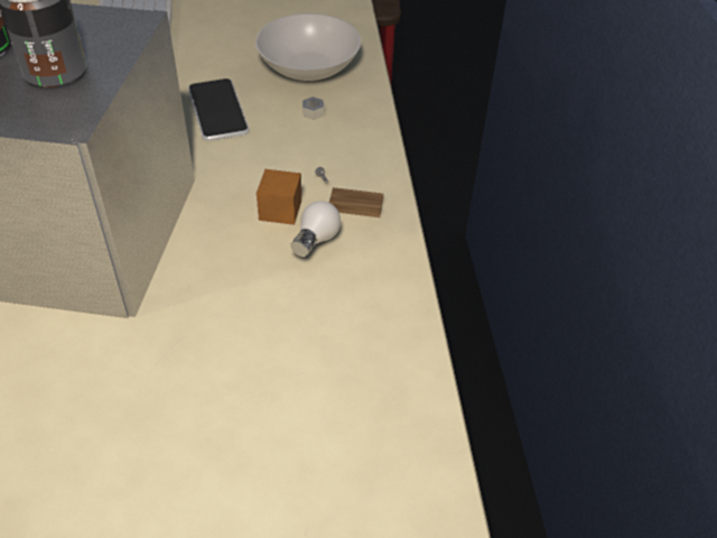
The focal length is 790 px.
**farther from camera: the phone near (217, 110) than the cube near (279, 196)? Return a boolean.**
True

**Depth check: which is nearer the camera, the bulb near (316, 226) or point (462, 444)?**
Point (462, 444)

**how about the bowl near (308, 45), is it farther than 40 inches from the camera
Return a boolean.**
True

